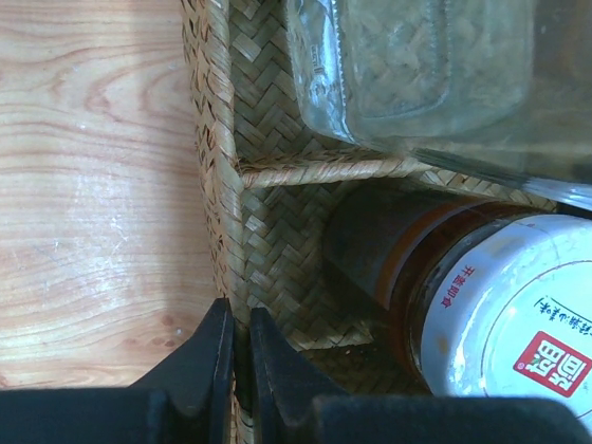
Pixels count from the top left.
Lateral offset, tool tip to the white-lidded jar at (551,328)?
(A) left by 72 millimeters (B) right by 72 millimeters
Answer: B
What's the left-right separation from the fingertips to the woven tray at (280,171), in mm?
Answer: Right by 10 millimeters
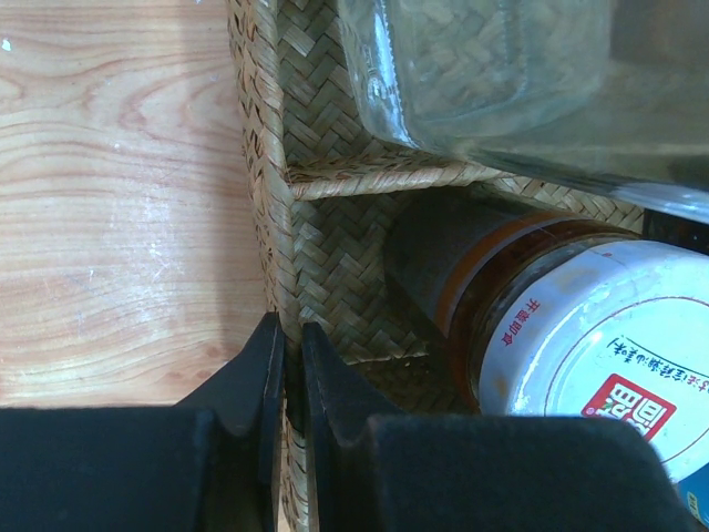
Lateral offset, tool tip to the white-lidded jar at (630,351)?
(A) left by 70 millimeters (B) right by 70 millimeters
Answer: B
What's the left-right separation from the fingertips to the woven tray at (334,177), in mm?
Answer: Right by 10 millimeters
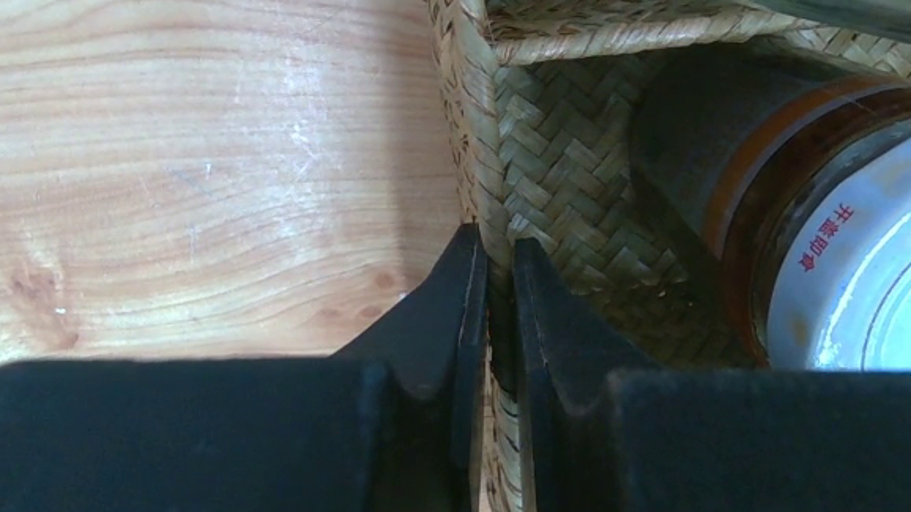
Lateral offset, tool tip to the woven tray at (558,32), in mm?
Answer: Right by 10 millimeters
